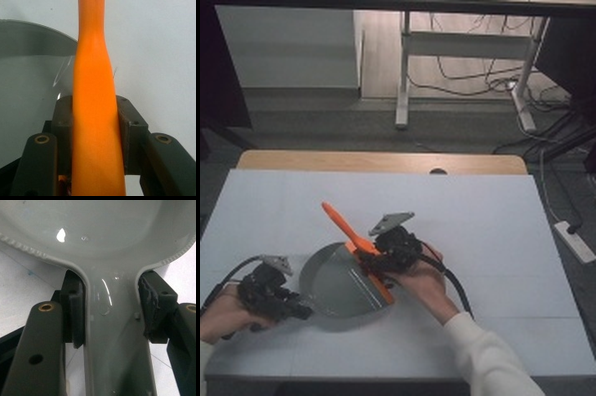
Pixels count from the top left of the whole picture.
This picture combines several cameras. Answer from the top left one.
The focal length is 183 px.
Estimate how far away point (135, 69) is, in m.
0.184
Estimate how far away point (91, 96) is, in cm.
9.3
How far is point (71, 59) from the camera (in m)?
0.188
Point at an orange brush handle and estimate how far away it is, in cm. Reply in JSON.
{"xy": [95, 96], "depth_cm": 9.2}
